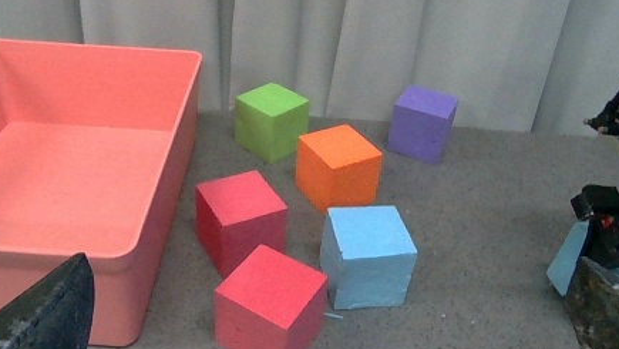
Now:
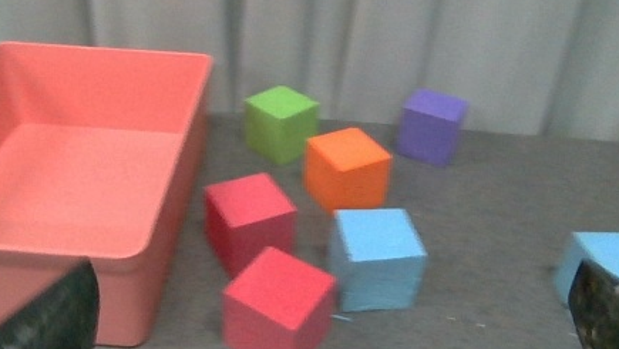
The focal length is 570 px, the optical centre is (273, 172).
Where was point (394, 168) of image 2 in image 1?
[386, 165]
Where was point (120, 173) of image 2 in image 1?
[110, 171]
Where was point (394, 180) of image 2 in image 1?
[386, 177]
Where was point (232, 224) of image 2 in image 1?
[224, 222]
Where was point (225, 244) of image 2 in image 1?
[216, 242]
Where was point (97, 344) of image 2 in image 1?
[89, 342]
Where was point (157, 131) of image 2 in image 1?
[147, 129]
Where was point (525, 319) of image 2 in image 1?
[517, 316]
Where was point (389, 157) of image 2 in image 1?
[380, 154]
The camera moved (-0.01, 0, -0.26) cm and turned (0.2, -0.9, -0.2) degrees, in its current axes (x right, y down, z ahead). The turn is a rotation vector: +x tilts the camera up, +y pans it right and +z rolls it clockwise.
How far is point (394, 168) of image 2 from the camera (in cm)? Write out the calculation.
In image 1: (386, 165)
Lens distortion: small
With the camera's turn undone = (386, 165) rotated by (-0.2, 0.9, 0.2) degrees = (395, 167)
Shift in x = 395 - 394 = 1 px, too small to triangulate
Depth by eye ≈ 65.1 cm
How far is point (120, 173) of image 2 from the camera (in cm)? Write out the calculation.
In image 1: (110, 171)
Lens distortion: small
With the camera's turn undone = (110, 171) rotated by (-0.2, 0.9, 0.2) degrees = (120, 172)
Shift in y = 172 - 173 = -1 px, too small to triangulate
Depth by eye ≈ 61.4 cm
